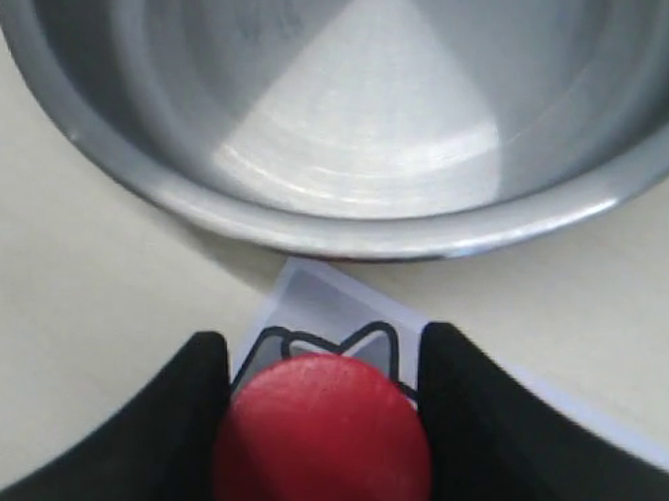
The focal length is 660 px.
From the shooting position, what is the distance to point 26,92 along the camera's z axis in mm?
186

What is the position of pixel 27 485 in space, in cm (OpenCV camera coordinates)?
(-3.2, 2.5, 7.0)

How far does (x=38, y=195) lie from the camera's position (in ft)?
0.584

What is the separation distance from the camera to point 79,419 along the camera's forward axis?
6.44 inches

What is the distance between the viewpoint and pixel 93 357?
166 millimetres

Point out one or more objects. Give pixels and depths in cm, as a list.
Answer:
- bowl [337,238]: 12.2 cm
- board [331,296]: 16.3 cm

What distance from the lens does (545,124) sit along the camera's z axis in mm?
166

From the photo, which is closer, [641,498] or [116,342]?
[641,498]

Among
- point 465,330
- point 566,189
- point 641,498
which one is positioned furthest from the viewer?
point 465,330

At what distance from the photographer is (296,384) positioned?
104 millimetres

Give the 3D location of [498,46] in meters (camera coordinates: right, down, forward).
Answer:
(0.042, -0.052, 0.172)

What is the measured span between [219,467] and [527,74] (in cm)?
12.2

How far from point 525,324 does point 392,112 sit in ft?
0.202

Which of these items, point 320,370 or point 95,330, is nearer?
point 320,370

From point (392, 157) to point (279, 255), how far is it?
0.038 metres

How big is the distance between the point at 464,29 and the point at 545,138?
36mm

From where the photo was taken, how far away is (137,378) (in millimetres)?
164

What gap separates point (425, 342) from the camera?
0.111 metres
